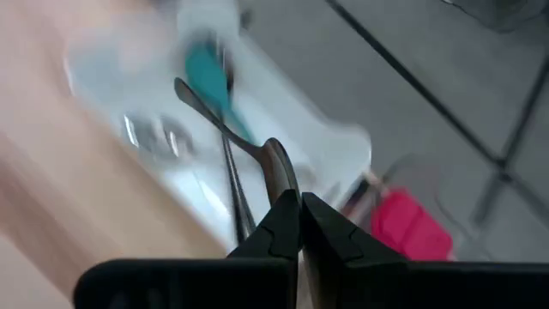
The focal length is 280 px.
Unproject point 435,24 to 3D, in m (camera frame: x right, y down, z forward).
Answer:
(1.185, -0.981, 2.043)

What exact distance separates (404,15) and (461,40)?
515 millimetres

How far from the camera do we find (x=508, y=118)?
1922 mm

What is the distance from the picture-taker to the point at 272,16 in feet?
5.206

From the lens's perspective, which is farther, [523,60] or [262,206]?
[523,60]

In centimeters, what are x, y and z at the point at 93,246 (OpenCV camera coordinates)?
(-14.3, 7.0, 21.7)

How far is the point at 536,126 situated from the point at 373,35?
4.520 feet

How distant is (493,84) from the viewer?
200.6 cm

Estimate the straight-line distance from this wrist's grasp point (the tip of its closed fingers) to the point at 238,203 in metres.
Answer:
0.159

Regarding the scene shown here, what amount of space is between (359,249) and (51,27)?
341 millimetres

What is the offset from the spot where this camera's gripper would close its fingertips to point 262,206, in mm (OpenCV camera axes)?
(-22, 28, 156)

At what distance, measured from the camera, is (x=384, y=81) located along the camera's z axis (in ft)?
5.517

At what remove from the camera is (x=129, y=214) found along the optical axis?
232 mm

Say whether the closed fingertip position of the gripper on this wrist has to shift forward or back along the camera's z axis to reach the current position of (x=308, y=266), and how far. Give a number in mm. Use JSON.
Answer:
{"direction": "back", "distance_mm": 21}

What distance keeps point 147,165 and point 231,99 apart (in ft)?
0.337

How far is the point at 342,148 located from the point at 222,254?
0.140 metres

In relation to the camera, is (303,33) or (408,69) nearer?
(303,33)

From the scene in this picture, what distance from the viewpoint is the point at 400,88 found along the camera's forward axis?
1702 mm

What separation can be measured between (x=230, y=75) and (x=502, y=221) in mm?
1934

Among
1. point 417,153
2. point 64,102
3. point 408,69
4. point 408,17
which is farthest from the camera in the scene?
point 408,17

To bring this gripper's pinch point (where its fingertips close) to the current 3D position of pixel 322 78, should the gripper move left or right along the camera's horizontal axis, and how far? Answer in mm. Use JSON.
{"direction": "right", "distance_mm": 249}

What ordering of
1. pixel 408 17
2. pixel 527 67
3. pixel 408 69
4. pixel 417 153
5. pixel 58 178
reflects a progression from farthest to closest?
1. pixel 527 67
2. pixel 408 17
3. pixel 408 69
4. pixel 417 153
5. pixel 58 178

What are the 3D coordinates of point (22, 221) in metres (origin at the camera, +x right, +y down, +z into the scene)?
(-0.191, 0.048, 0.208)

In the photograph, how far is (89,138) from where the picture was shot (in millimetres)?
242

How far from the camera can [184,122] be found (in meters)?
0.265

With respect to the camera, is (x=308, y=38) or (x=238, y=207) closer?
(x=238, y=207)

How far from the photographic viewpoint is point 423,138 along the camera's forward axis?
5.315 ft
